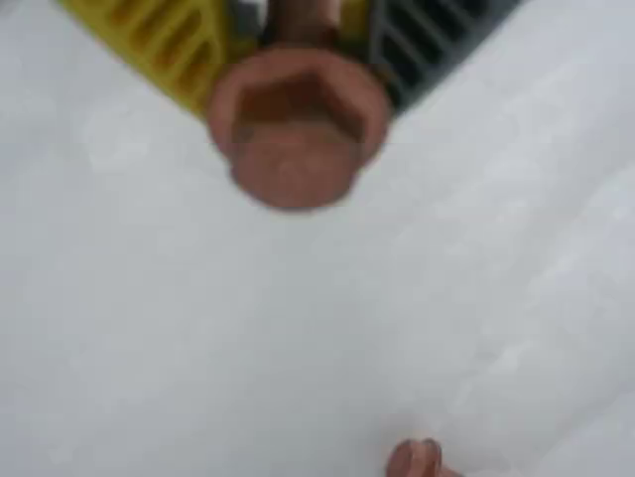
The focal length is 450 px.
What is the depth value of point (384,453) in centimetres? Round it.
27 centimetres
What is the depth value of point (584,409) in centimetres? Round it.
25 centimetres
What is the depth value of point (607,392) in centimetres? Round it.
25 centimetres
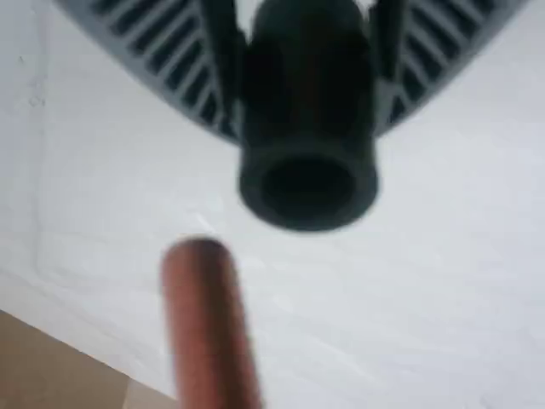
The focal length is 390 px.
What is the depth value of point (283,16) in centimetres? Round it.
9 centimetres
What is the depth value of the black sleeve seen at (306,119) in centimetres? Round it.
8 centimetres
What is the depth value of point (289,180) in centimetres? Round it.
9 centimetres
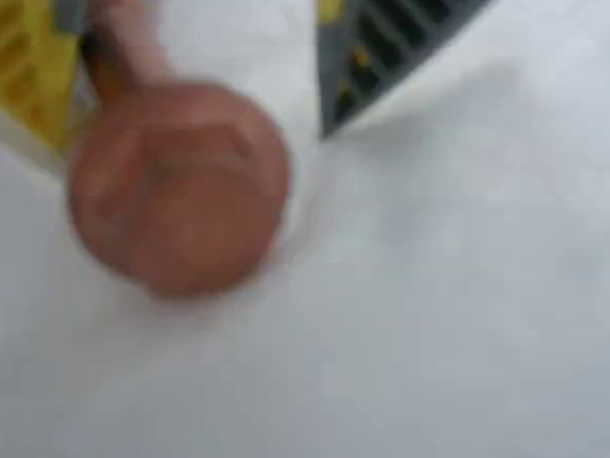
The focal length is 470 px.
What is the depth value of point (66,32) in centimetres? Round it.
12 centimetres
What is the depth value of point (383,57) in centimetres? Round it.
11 centimetres
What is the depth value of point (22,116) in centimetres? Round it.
12 centimetres
